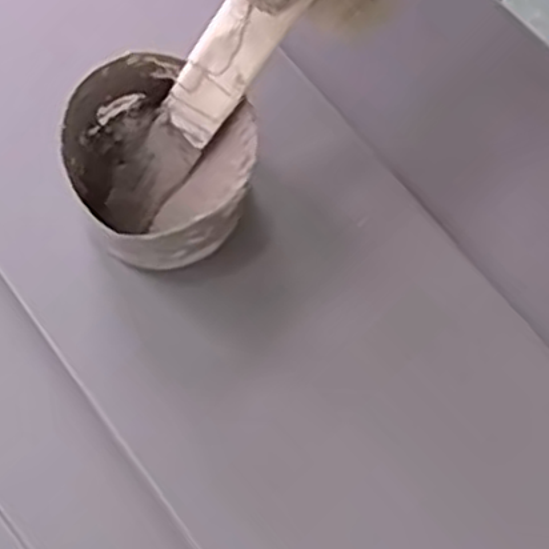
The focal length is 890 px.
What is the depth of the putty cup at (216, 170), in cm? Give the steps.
Opposite edges: (156, 52), (156, 272)
True size ≈ 7.1 cm
Size in pixels = 272 − 52 = 220 px
Depth = focal length × true size ÷ size in pixels = 890 × 7.1 ÷ 220 = 28.7 cm
